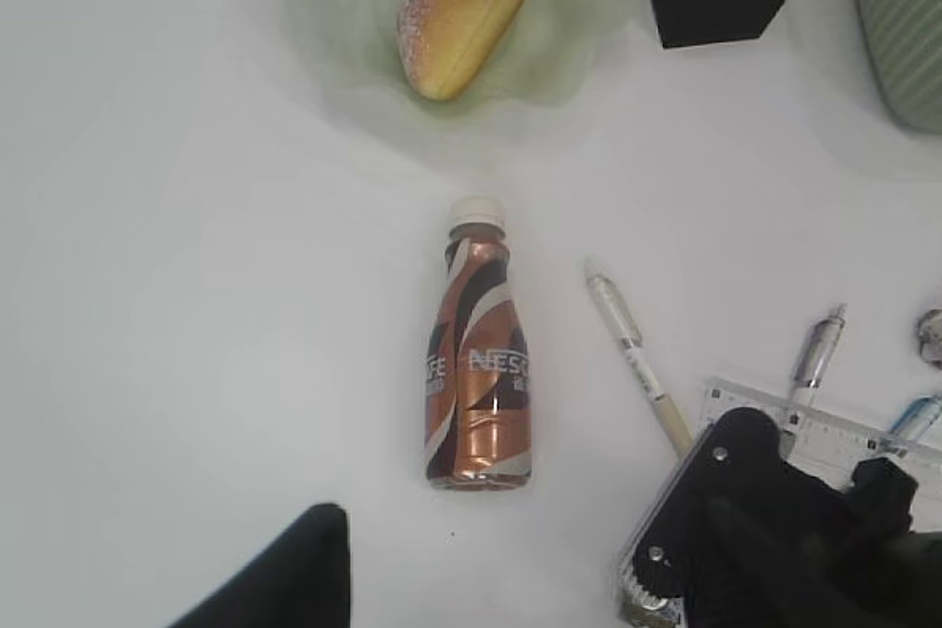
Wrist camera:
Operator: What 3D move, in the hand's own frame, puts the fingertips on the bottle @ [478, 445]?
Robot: The hand-frame displacement from the fingertips to the bottle @ [478, 445] is 1.8 cm left, 11.2 cm down and 24.9 cm forward.
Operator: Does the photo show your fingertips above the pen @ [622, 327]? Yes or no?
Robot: No.
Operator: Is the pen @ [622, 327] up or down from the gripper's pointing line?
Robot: In the gripper's frame, the vertical direction toward the pen @ [622, 327] is down.
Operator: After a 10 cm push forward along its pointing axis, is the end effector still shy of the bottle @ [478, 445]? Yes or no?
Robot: yes
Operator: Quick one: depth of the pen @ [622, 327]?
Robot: The camera is 46.9 cm from the pen @ [622, 327].
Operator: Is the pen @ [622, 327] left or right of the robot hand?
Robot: Right, as far as I can tell.
